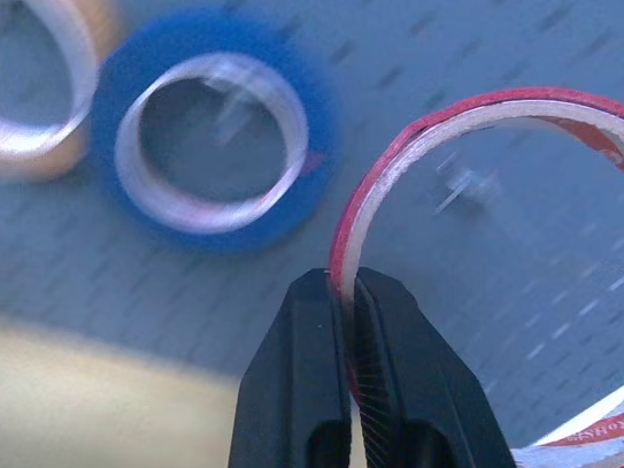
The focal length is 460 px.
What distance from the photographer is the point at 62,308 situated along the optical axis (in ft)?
0.909

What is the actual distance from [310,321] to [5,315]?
0.940 ft

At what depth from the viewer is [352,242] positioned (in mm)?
85

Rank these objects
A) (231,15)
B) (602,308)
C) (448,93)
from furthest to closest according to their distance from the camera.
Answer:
(602,308), (448,93), (231,15)

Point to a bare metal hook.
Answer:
(464, 189)

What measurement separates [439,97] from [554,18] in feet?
0.178

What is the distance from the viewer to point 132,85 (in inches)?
6.89

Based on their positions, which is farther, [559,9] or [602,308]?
[602,308]

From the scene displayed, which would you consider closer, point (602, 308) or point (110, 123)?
point (110, 123)

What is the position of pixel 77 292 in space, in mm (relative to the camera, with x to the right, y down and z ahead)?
(-143, 36, 269)

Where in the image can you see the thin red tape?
(503, 286)

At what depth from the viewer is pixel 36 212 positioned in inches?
9.01

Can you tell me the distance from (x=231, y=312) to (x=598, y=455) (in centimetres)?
22.2

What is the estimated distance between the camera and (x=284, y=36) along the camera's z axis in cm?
18.2

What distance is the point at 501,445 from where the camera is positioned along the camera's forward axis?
0.201 feet

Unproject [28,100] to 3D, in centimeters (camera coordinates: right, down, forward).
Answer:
(-12.1, -5.7, 18.7)

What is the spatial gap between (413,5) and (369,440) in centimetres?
16.9

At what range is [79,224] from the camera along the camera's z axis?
0.773ft

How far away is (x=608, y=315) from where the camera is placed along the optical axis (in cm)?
29.7
